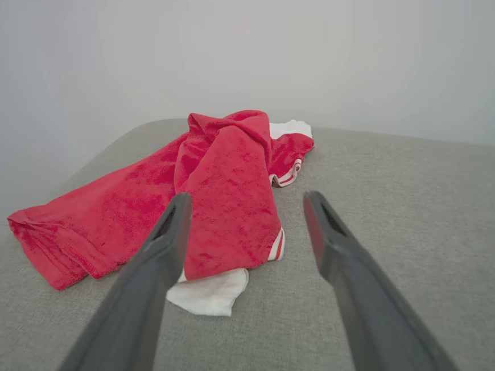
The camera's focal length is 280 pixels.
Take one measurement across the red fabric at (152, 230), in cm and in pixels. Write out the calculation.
Actual size ≈ 30.6 cm
Edges: (52, 286), (312, 141)
Size in pixels = √((312 - 52)² + (286 - 141)²) = 298 px
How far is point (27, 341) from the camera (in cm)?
19.2
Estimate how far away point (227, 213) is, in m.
0.219
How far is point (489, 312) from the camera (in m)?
0.193
